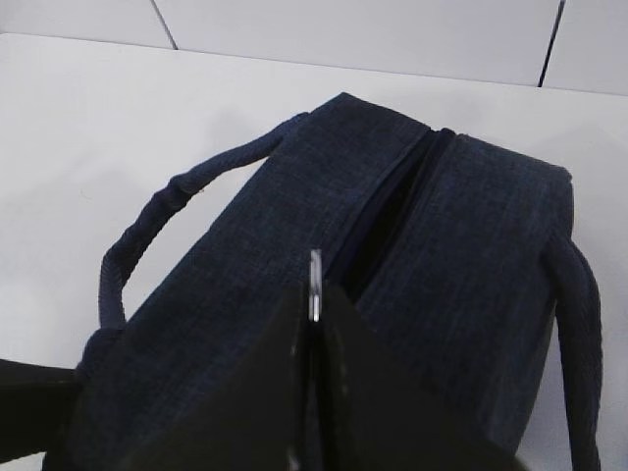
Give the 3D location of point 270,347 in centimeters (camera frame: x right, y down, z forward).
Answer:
(-0.8, 2.4, 8.8)

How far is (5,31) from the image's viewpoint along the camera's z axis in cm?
67.2

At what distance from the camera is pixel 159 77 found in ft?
1.783

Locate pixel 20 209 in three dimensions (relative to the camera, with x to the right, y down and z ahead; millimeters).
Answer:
(-284, -8, 467)

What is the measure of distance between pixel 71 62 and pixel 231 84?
0.735 feet

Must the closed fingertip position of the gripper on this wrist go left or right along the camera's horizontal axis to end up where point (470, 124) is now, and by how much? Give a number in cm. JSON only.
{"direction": "right", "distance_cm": 13.9}

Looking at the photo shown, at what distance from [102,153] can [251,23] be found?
0.665 feet

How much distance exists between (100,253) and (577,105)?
0.433 metres

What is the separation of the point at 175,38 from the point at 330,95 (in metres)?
0.213

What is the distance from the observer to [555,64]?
42.0cm

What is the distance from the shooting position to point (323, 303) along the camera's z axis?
4.17 inches

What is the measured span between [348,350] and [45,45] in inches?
26.85

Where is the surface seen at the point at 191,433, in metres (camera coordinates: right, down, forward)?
(-0.016, 0.028, 0.063)

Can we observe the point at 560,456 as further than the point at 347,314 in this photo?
Yes

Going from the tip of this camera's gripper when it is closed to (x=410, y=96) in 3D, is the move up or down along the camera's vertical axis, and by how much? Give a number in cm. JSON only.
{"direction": "up", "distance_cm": 14.1}

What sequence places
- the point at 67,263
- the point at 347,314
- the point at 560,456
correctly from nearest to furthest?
1. the point at 347,314
2. the point at 560,456
3. the point at 67,263

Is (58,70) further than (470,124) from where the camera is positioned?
Yes

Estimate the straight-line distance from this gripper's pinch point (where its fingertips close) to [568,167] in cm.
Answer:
34.3

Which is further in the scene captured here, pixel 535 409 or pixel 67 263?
pixel 67 263

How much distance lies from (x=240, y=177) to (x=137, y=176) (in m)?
0.105

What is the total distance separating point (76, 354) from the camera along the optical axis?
372mm

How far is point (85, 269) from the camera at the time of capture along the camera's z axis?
41.4 centimetres

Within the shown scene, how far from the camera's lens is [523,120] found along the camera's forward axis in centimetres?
42.3

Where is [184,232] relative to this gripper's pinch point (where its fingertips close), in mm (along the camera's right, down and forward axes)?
(-113, -13, 300)

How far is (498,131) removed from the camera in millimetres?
421

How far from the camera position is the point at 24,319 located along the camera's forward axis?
15.61 inches

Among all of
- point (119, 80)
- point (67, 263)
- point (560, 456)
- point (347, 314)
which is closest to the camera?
point (347, 314)
